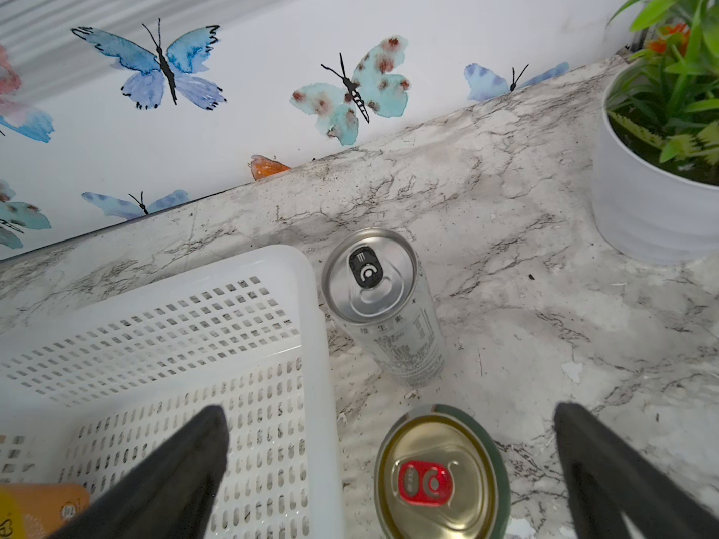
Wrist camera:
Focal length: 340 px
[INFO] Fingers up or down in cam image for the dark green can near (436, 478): down
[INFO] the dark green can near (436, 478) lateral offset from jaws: 0.9 inches to the right
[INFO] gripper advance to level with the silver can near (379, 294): 3.2 inches
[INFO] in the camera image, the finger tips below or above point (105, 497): above
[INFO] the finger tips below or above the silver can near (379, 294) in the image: below
